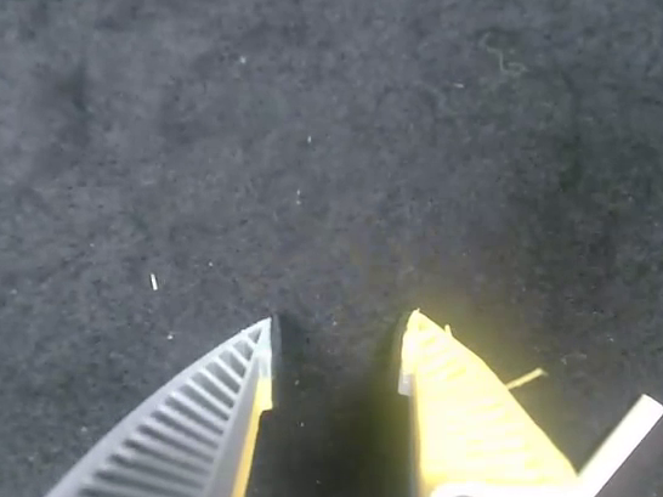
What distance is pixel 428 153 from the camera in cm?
11.5

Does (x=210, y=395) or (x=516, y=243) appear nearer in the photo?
(x=210, y=395)

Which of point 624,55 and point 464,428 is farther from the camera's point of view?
point 624,55

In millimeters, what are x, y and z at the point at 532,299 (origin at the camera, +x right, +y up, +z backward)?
(46, -12, -125)

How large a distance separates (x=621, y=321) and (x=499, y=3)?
2.93 inches

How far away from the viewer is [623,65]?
11.6cm

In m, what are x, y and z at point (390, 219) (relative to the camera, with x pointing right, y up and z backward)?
(0.013, 0.006, -0.117)

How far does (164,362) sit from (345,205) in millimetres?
51

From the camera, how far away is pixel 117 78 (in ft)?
0.344

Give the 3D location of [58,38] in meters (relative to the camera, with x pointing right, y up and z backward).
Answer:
(-0.050, 0.038, -0.102)

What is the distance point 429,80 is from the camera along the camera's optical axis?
0.367 feet

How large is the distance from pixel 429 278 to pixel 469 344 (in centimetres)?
1.9

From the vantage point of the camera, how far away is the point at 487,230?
0.121 metres

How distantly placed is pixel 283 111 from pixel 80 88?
0.038 metres

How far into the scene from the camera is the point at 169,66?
0.105 metres

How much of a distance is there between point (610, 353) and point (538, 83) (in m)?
0.063

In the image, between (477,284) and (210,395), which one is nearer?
(210,395)

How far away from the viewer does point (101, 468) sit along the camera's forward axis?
0.081 metres

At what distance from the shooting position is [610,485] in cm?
13.3

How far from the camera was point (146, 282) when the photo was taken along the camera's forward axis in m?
0.115

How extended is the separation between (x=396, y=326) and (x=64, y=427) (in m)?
0.075
